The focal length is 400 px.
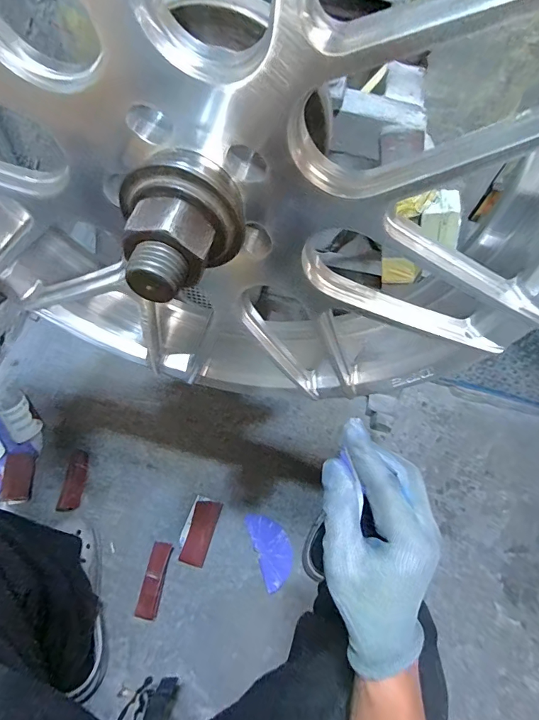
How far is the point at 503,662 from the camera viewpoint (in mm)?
758

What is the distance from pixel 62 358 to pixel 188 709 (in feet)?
2.356

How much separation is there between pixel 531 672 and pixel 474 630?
113 mm

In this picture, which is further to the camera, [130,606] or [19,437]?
[19,437]

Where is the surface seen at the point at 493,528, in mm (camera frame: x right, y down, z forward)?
(489, 367, 879)

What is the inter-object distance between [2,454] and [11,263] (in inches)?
22.14

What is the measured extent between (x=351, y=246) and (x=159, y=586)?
927 millimetres

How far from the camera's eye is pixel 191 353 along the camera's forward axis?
0.501m

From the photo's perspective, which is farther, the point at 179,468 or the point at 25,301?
the point at 179,468

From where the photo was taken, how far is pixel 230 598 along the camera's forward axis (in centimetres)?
75.9

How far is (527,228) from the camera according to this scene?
11.94 inches

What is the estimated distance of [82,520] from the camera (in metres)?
0.777

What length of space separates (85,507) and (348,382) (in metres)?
0.623

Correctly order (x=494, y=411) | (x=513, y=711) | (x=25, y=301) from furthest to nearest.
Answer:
(x=494, y=411) > (x=513, y=711) > (x=25, y=301)

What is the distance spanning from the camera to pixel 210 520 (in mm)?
811

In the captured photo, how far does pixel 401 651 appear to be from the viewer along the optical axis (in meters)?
0.288

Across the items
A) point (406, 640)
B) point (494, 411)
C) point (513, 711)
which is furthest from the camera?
point (494, 411)

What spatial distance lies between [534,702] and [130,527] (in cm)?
80.9

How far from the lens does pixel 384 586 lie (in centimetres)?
28.2

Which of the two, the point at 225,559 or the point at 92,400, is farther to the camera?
the point at 92,400

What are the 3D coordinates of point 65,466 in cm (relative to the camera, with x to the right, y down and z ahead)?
(-41.6, 21.8, 82.3)

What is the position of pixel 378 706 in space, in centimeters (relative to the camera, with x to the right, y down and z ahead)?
(7.8, 24.7, 28.8)

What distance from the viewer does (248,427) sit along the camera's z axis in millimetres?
923
